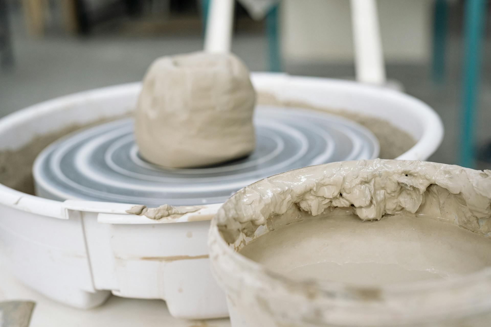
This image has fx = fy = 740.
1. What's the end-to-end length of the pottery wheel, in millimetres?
310 millimeters.
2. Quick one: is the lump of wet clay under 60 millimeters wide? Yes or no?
No.
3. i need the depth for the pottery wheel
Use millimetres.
617 millimeters.
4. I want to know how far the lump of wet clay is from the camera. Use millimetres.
621 millimeters.
